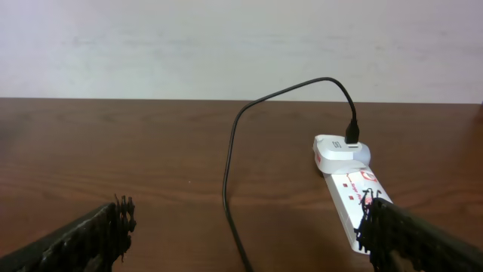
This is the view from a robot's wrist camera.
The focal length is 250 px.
What is the remaining forward travel for the fingers to reach the white adapter seen at x=343, y=159?
Answer: 21.2 cm
am i left of the white adapter seen at x=343, y=159
(Y/N)
Answer: Y
